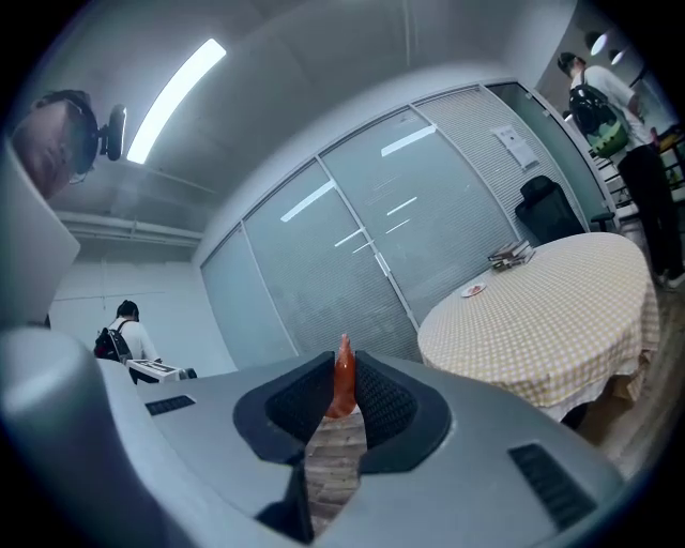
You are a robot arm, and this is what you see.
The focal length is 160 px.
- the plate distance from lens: 78 cm
